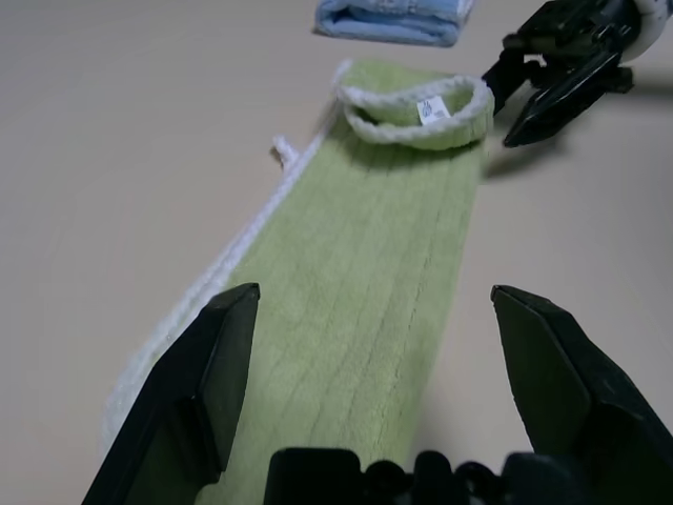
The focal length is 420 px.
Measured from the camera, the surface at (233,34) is 51.7 cm away.
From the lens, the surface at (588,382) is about 7.6 cm away.
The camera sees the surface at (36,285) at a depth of 24.4 cm.
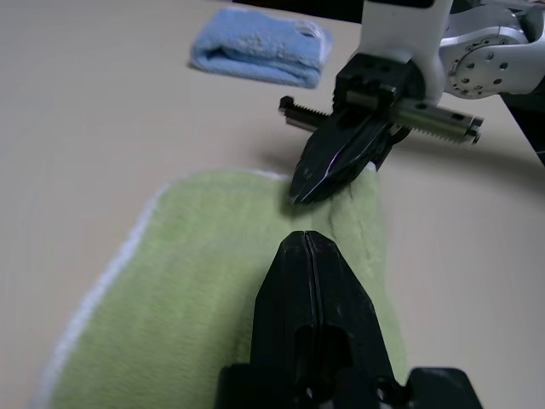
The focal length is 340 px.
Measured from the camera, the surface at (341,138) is 21.2 cm away.
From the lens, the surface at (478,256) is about 24.6 cm away.
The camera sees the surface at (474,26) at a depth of 24.6 cm.
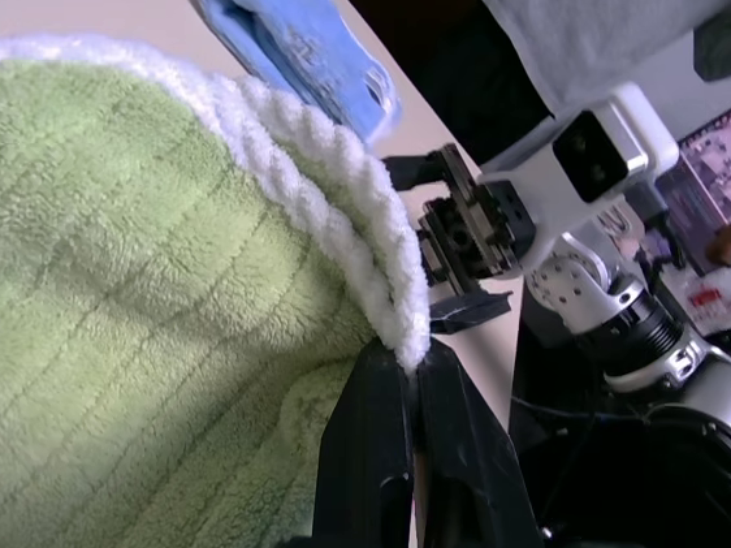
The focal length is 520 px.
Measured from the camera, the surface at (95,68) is 12.0 cm away.
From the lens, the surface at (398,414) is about 8.8 cm away.
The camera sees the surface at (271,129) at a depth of 13.3 cm.
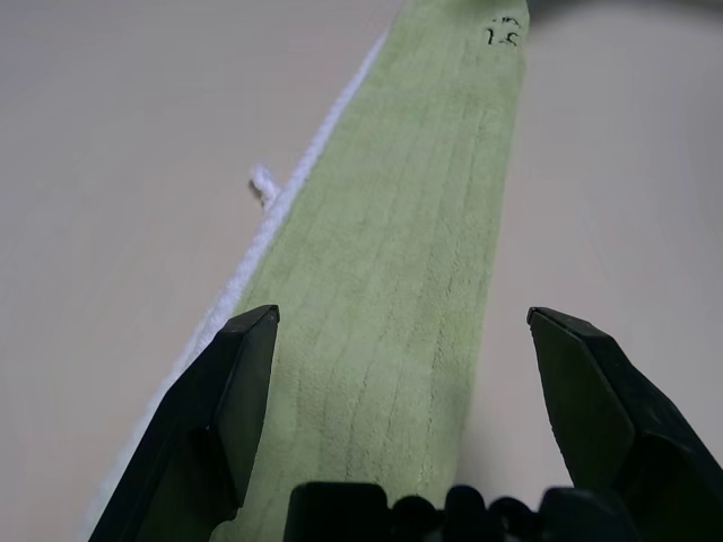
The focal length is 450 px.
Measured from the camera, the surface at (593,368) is 8.7 cm away.
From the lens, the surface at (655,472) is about 7.2 cm away.
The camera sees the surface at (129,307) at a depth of 23.0 cm.
